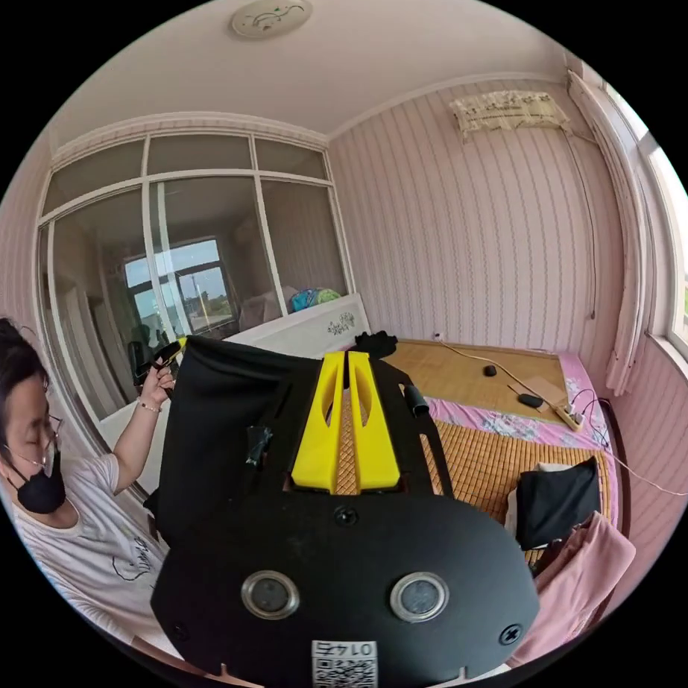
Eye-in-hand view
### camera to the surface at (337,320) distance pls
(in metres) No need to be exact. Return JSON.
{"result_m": 2.16}

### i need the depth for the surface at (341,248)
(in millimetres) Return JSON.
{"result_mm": 2292}

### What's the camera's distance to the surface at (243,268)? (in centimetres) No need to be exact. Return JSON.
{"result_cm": 162}

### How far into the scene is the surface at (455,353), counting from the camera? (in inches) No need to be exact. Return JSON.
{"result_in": 66}

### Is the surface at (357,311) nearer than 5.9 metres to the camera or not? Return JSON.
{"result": true}

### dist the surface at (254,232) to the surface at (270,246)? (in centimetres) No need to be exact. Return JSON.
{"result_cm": 22}

